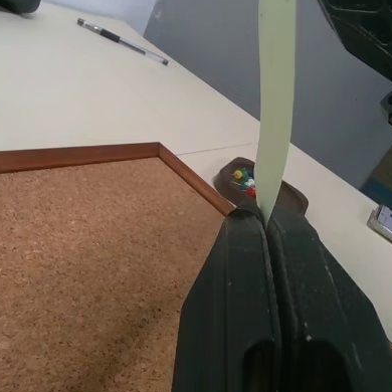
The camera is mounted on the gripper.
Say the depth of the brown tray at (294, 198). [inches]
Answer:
15.9 inches.
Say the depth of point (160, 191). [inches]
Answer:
11.4 inches.
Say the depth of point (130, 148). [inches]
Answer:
12.6 inches.
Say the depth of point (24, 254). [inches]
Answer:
7.3 inches.
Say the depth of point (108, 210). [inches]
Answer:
9.5 inches.
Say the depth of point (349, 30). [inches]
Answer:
3.9 inches.
